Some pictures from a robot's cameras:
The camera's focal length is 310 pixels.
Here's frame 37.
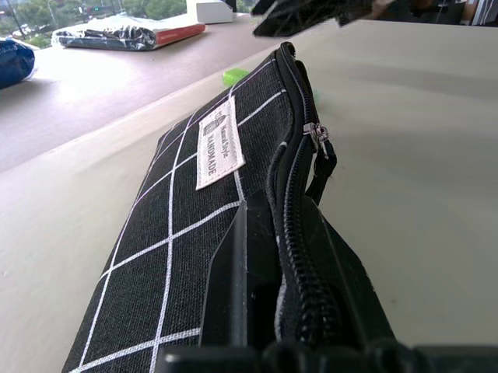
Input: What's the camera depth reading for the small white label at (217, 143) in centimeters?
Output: Approx. 14.9 cm.
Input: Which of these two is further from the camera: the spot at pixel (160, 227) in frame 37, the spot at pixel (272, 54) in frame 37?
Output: The spot at pixel (272, 54) in frame 37.
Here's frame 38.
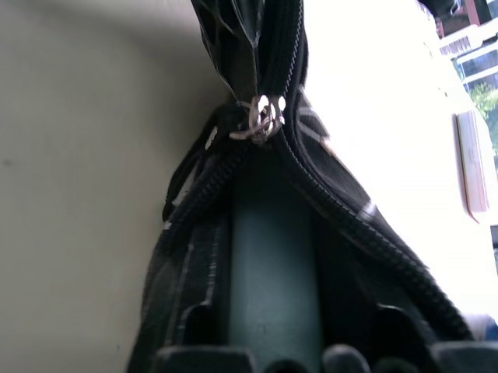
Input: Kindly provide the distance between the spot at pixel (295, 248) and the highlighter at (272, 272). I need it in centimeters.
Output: Approx. 0.8 cm.
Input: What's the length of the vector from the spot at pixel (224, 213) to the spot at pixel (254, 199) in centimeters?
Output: Approx. 0.8 cm.
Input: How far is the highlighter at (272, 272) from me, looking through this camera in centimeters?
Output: Approx. 6.5 cm.
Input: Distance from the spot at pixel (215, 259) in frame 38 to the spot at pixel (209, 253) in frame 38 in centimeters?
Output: Approx. 0.2 cm.
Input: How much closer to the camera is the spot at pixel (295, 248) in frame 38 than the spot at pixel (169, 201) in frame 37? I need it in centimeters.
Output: 8.0 cm.
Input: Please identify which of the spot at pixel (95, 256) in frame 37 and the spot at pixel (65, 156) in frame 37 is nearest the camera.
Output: The spot at pixel (95, 256) in frame 37.
